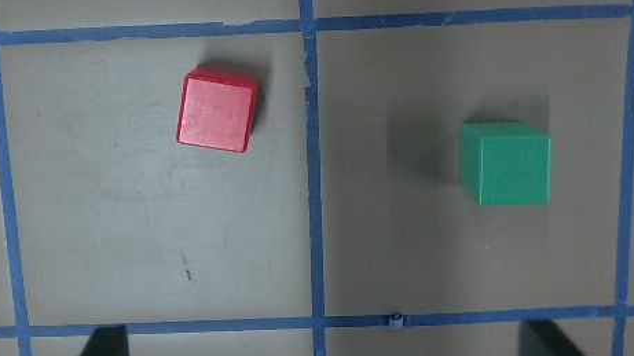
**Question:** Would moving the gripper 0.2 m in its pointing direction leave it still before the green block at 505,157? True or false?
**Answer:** true

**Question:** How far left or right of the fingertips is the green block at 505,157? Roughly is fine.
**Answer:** right 0.15 m

